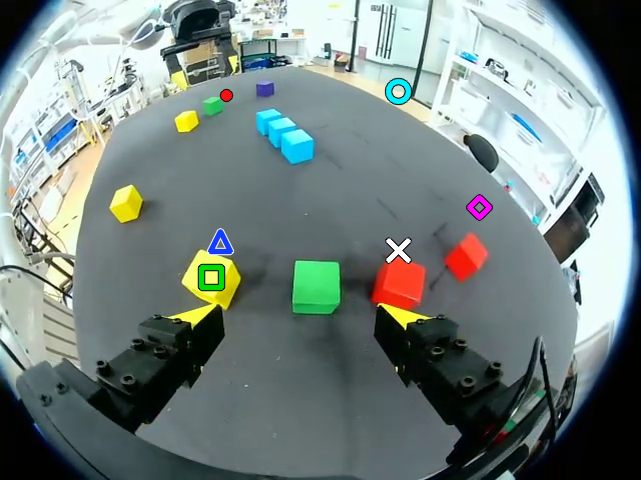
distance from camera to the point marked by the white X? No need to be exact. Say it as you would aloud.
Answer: Eighteen centimetres
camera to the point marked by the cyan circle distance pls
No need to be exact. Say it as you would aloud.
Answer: Two hundred eighty-two centimetres
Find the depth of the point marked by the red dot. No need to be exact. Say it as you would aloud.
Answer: Forty-two centimetres
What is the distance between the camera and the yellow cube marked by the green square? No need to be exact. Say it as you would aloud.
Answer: Thirteen centimetres
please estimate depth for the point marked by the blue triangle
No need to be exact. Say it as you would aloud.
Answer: Eighteen centimetres
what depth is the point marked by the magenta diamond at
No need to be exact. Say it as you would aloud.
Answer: Twenty-two centimetres
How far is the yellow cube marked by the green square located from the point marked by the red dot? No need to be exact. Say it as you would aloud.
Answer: Forty-nine centimetres
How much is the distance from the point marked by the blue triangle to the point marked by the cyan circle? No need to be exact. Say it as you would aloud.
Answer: Three hundred ninety-eight centimetres
